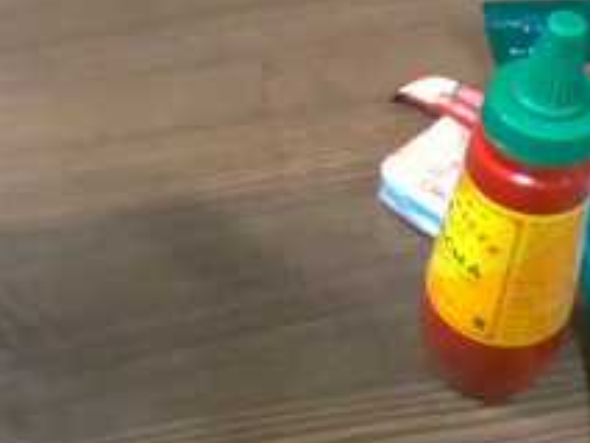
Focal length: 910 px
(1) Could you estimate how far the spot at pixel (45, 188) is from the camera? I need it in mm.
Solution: 474 mm, roughly.
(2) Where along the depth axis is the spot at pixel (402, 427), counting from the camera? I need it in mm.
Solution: Somewhere near 381 mm.
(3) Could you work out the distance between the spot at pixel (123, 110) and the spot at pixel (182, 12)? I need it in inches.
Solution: My estimate is 3.6 in.
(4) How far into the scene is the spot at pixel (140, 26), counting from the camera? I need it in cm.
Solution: 55.7 cm or so.
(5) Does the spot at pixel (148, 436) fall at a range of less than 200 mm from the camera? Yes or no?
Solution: No.
